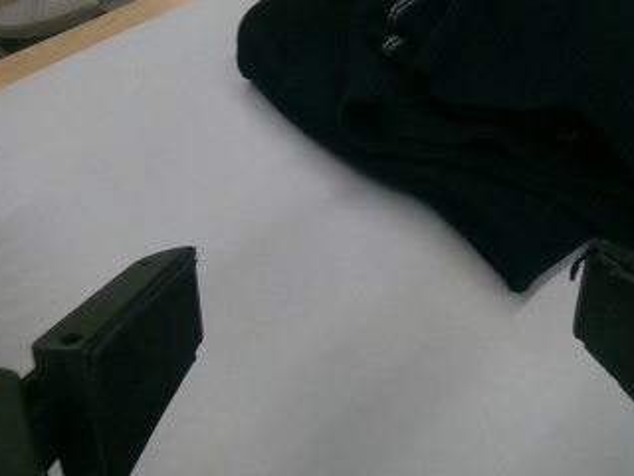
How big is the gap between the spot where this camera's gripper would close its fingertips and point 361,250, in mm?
96

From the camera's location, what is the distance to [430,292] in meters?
0.190

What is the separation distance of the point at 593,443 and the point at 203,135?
0.254 meters

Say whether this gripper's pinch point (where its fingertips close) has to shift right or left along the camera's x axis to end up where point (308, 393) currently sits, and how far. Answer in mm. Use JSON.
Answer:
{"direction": "left", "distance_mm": 20}

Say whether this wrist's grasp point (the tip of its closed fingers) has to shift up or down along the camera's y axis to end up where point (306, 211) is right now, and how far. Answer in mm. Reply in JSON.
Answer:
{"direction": "up", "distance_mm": 22}

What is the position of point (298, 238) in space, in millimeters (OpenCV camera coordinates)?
(-9, 1, 218)

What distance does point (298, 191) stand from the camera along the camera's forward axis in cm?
23.6

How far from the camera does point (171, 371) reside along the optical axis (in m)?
0.083

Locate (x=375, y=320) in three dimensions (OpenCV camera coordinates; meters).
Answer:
(0.026, 0.036, 0.186)

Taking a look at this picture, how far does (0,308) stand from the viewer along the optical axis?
220 millimetres

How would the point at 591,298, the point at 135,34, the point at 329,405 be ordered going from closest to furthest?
the point at 591,298, the point at 329,405, the point at 135,34

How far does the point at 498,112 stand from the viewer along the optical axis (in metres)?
0.200

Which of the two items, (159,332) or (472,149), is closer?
(159,332)

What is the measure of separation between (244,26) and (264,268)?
0.163 metres

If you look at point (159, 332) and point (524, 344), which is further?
point (524, 344)

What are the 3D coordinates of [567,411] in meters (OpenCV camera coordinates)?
(0.094, 0.065, 0.154)

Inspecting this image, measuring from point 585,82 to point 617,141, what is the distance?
34 mm

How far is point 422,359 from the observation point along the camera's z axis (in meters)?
0.174

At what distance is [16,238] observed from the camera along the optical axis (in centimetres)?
24.6

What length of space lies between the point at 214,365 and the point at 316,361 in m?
0.044

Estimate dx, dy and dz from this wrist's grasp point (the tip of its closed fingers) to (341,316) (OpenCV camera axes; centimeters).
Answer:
(-0.5, 2.7, 7.7)

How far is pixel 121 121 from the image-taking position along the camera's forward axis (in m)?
0.295

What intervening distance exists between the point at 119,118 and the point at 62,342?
27.1 centimetres

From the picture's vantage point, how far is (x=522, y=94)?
198 mm

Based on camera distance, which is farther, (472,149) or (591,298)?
(472,149)

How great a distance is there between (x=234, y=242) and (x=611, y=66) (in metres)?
0.202

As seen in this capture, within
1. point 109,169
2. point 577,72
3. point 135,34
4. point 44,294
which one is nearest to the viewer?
point 577,72
